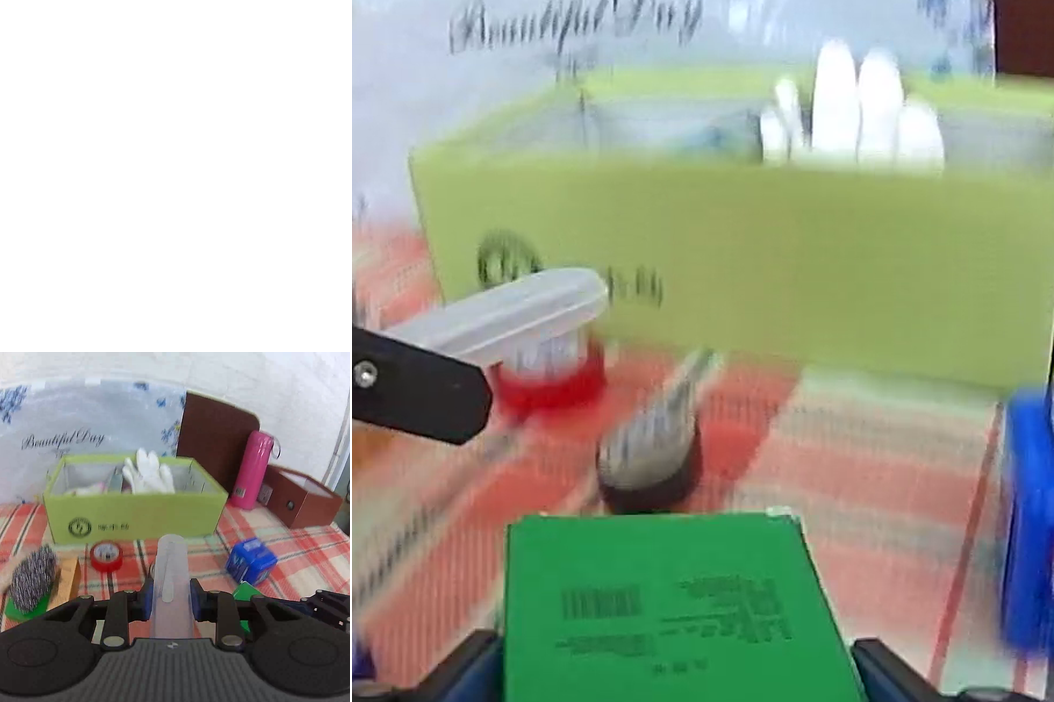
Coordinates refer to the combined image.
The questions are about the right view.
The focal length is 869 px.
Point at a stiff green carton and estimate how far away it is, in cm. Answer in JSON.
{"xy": [672, 653], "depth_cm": 11.9}
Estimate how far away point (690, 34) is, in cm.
44.7
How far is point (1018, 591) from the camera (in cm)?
21.0
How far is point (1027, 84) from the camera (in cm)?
38.9
